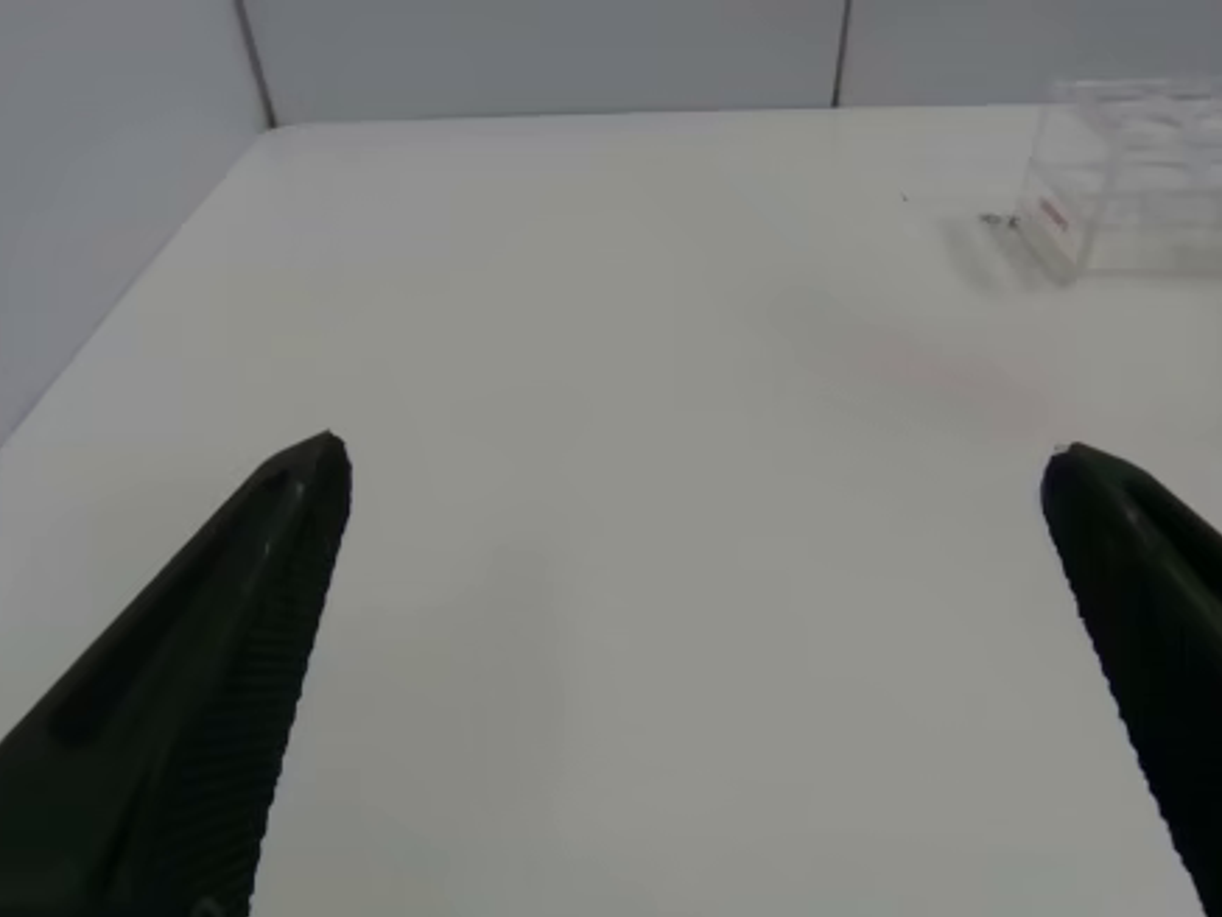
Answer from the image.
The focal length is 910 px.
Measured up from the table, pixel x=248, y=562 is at 7 inches.
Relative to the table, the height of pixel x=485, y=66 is 1 inch.
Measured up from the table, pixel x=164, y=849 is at 7 inches.
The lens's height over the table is 9 inches.
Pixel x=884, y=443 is 0 inches above the table.
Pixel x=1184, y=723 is 6 inches above the table.
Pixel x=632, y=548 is 0 inches above the table.
